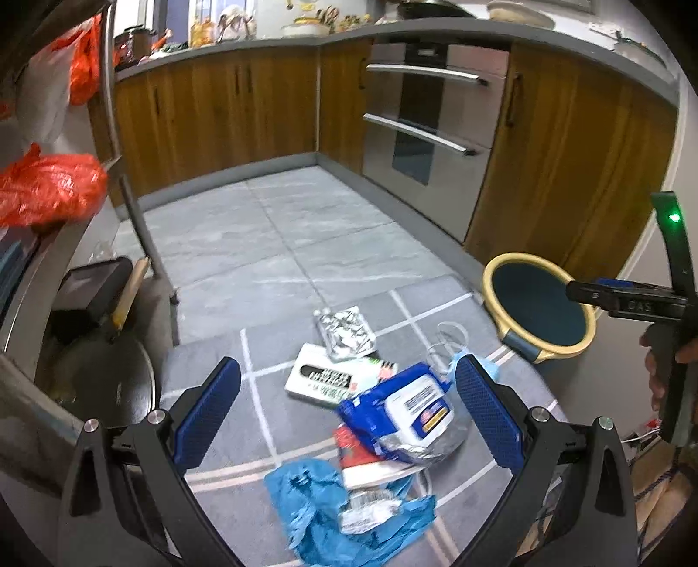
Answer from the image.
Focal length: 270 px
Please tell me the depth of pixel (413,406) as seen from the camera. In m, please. Its depth is about 0.233 m.
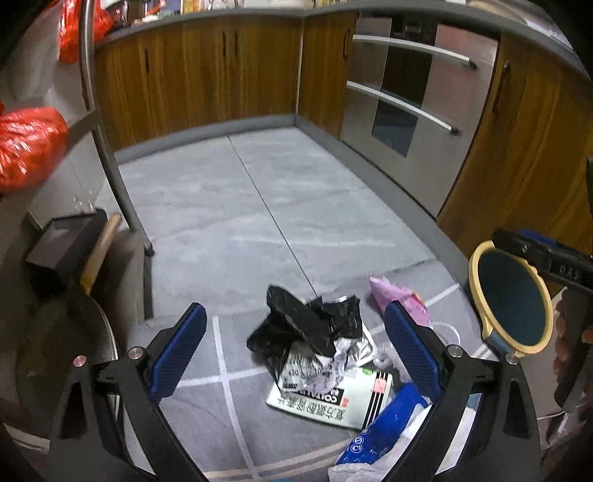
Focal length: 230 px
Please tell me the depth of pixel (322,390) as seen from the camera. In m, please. Its depth is about 0.197 m.
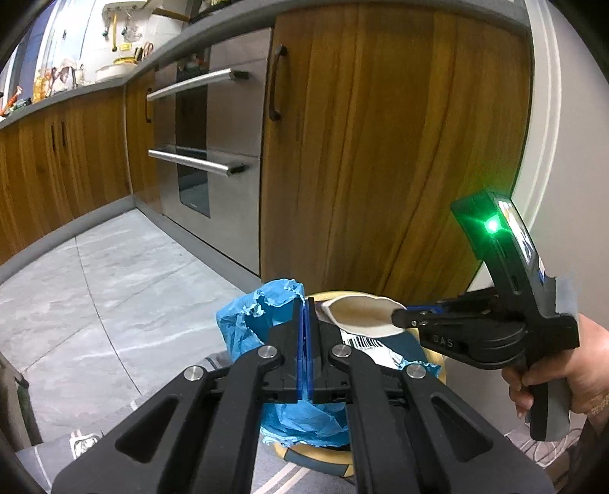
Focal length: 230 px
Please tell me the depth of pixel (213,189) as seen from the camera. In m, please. Its depth is about 0.585 m.
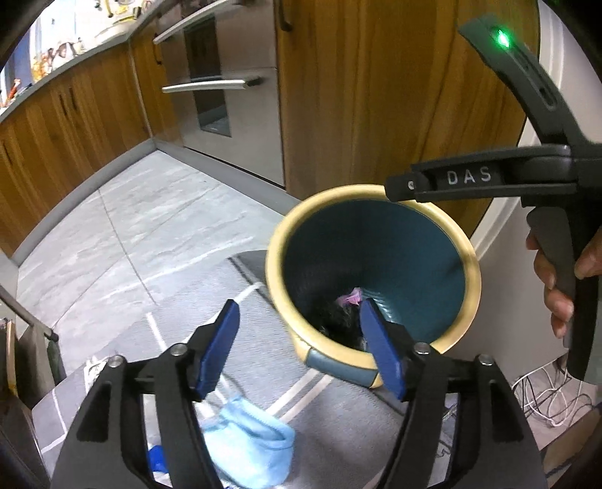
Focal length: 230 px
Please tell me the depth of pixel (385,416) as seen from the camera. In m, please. Its depth is about 0.165 m.
